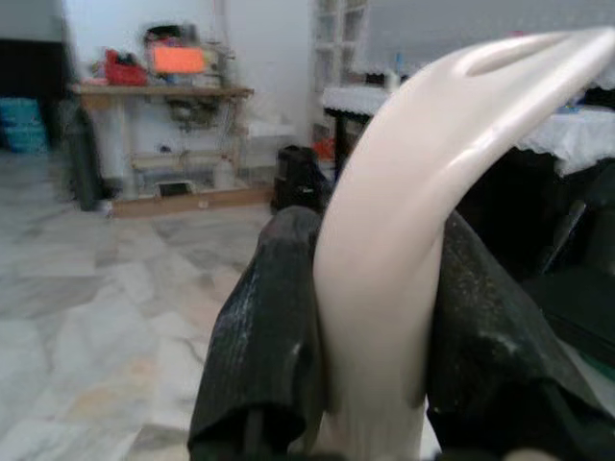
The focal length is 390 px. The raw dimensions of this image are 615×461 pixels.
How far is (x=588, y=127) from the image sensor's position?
1.027 meters

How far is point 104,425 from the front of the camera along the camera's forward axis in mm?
901

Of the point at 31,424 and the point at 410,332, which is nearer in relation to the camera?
the point at 410,332

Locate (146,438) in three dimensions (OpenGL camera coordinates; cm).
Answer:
(-36.8, -48.8, -88.0)

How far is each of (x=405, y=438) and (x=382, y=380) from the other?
0.72 inches

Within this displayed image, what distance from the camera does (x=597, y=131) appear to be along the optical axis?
1037mm

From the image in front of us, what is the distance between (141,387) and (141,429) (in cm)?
12.7

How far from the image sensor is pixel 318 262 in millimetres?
63

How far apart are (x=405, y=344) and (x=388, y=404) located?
1.3cm

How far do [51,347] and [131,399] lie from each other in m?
0.351

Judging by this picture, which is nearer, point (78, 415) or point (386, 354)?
point (386, 354)

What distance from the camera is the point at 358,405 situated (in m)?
0.066

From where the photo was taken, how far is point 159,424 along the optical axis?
910 mm

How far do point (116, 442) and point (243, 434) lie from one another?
101.1cm

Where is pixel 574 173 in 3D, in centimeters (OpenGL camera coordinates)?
(76.4, 14.9, -110.2)

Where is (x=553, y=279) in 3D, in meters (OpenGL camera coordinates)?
(0.583, -0.127, -0.910)

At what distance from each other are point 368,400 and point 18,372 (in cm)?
129.4

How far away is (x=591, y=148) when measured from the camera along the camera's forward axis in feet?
3.439

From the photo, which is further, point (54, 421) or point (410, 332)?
point (54, 421)

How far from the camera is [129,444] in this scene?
0.865 metres

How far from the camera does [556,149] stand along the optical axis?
1.070 metres
